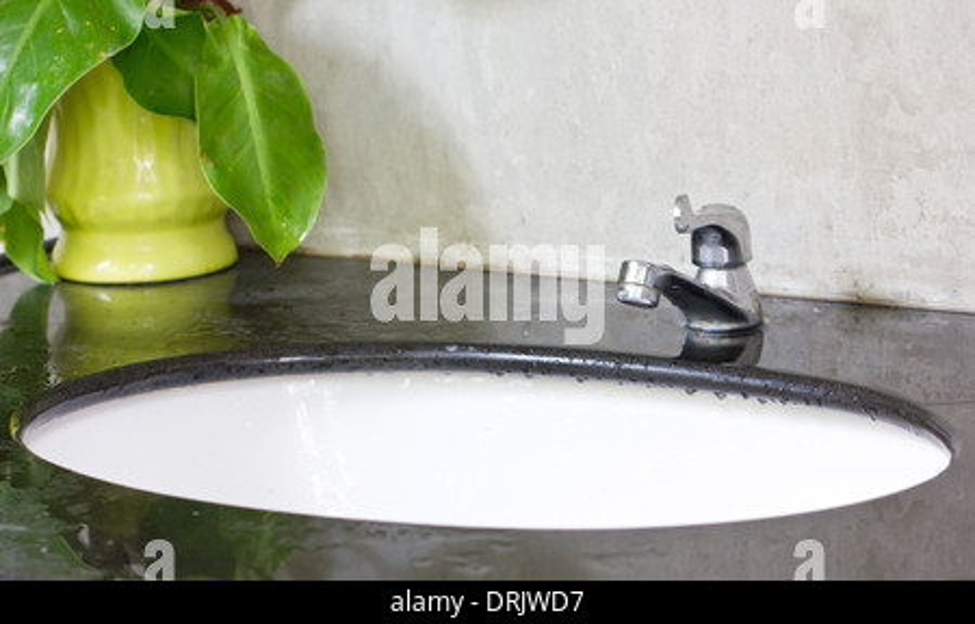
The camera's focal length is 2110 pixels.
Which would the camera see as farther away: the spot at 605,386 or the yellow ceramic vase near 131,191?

the yellow ceramic vase near 131,191

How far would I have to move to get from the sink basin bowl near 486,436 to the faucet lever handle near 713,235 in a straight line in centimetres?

19 cm

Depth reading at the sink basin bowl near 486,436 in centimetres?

130 cm

